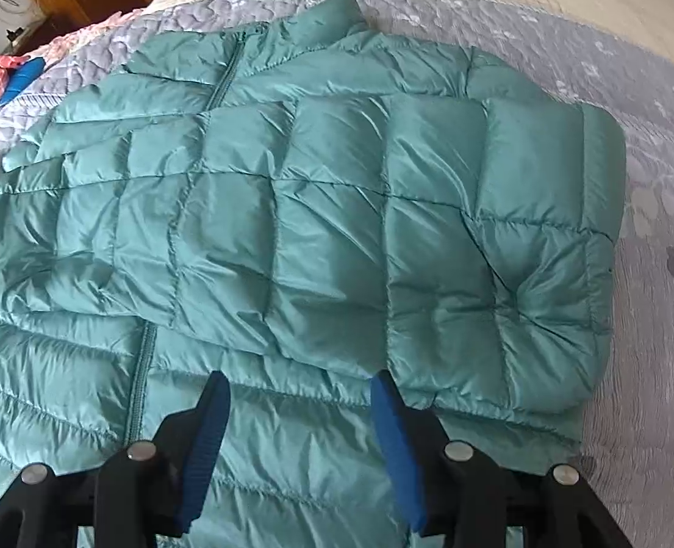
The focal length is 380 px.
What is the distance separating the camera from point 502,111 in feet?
0.55

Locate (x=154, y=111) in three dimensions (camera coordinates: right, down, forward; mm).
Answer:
(-133, -124, 234)

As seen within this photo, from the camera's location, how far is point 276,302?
0.17 metres

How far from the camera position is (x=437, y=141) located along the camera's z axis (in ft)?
0.57

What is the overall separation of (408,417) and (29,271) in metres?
0.25

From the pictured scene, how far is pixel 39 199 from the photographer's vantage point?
0.20 metres

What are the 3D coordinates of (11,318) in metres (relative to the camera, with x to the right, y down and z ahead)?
(-0.244, 0.031, 0.198)

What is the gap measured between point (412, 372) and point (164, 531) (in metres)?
0.12

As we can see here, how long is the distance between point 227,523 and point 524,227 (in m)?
0.19

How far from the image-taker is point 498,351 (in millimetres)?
151

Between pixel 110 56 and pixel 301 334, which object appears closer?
pixel 301 334

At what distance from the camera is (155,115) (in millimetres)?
234

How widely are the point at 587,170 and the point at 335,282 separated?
13.8 centimetres

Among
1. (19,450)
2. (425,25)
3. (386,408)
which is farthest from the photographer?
(425,25)

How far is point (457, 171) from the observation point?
0.17 meters

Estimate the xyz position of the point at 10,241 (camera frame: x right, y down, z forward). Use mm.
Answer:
(-230, -26, 187)

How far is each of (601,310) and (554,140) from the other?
0.278ft

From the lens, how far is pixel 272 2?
1.012 feet

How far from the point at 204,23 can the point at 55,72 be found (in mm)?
183

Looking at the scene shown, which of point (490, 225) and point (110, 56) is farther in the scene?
point (110, 56)

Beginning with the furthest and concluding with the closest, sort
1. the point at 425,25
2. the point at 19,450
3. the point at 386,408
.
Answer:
the point at 425,25
the point at 19,450
the point at 386,408

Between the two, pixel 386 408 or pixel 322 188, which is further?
pixel 322 188

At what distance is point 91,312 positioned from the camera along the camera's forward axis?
18.9 cm
